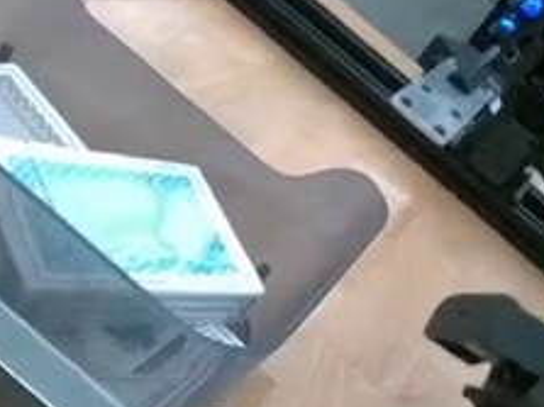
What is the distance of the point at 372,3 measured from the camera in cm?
349.7

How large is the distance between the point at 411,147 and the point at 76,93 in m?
0.279

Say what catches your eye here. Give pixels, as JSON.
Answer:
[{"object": "clear tub", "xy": [13, 400]}]

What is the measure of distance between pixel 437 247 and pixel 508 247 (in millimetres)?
84

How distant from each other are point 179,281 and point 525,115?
0.346 m

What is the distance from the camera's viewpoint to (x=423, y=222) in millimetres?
496

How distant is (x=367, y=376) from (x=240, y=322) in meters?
0.088

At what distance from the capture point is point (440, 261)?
0.469m

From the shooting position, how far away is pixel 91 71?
33.9 cm

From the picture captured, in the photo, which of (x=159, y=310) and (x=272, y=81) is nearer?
(x=159, y=310)

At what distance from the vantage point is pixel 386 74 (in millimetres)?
601

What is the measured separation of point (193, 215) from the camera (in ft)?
0.978

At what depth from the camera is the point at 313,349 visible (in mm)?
345

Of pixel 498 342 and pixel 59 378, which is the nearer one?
pixel 59 378

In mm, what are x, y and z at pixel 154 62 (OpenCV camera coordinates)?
(-65, -78, 462)

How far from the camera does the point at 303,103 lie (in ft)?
1.736

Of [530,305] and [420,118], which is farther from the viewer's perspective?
[420,118]

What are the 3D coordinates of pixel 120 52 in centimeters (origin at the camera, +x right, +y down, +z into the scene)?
(-6.1, -6.0, 33.3)
